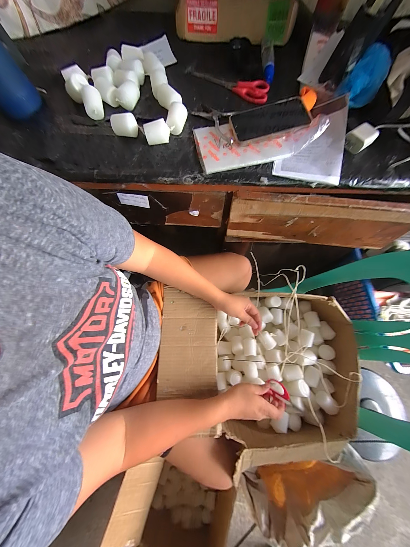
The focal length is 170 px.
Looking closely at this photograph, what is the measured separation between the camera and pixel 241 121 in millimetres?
360

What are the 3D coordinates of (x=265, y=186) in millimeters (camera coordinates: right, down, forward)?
(125, -182, 361)

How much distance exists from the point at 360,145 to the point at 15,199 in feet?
1.814

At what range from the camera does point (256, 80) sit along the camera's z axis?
41.0 cm

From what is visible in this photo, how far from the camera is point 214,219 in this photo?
44.5 centimetres

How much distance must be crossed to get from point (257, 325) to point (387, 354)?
33.0 centimetres

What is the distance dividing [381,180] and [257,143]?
258 millimetres

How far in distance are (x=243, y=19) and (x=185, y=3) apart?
151 mm

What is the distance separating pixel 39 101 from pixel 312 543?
1.278m

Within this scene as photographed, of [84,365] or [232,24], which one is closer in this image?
[84,365]

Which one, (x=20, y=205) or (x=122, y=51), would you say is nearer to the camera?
(x=20, y=205)

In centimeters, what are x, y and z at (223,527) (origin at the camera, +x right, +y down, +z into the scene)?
(6.0, 83.8, 57.2)

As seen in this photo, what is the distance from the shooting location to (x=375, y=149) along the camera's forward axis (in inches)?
14.40

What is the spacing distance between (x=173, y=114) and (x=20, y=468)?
21.43 inches

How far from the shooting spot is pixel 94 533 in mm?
755

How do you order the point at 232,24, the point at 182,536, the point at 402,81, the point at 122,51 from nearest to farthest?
the point at 402,81
the point at 122,51
the point at 232,24
the point at 182,536

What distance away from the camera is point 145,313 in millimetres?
412

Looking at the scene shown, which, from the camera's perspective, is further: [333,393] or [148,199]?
[333,393]

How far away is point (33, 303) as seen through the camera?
167 millimetres

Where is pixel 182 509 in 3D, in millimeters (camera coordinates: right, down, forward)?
(-90, 952, 699)

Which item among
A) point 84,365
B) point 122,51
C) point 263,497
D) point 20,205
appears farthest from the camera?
point 263,497

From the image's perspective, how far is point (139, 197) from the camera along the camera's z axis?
40.0cm

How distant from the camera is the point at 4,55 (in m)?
0.327
